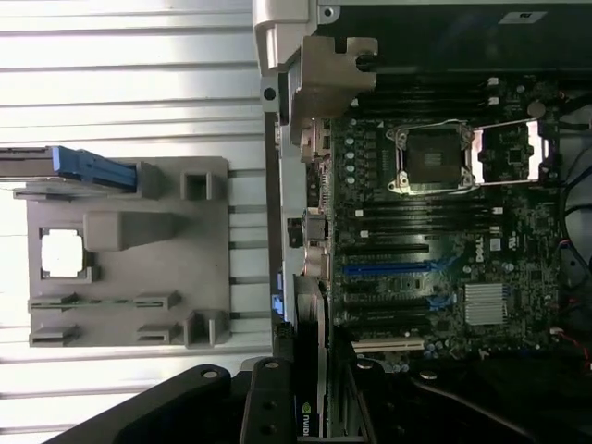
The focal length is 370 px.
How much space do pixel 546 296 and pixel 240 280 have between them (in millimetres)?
342

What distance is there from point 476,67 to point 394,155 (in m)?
0.124

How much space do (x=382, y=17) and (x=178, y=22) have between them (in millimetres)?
248

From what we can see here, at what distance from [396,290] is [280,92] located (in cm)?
24.7

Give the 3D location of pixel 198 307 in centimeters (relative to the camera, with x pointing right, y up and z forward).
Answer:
(-10.8, -9.1, 40.7)

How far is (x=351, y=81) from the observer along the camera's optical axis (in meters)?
0.117

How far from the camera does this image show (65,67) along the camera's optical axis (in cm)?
40.0

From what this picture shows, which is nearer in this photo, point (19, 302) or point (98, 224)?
point (98, 224)

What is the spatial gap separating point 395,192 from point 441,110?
101 millimetres

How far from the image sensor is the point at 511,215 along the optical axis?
39.7 centimetres

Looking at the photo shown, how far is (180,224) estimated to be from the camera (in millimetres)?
404

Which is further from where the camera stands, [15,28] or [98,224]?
[15,28]

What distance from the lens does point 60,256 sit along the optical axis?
383mm

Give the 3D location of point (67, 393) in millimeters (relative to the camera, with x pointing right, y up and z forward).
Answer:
(-261, -192, 412)

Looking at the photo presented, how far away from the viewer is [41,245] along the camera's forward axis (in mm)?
393

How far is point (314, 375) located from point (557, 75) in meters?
0.441

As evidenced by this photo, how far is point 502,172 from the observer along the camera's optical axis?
39.6 cm

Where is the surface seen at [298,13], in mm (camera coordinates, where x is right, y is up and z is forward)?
(2, 140, 237)

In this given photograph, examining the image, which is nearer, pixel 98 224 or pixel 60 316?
pixel 98 224

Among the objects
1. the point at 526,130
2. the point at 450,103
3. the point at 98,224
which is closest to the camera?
the point at 98,224

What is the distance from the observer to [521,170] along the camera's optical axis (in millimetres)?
395

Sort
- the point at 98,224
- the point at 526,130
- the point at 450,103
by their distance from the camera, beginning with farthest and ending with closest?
the point at 450,103 > the point at 526,130 > the point at 98,224

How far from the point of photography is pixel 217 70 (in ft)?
1.321
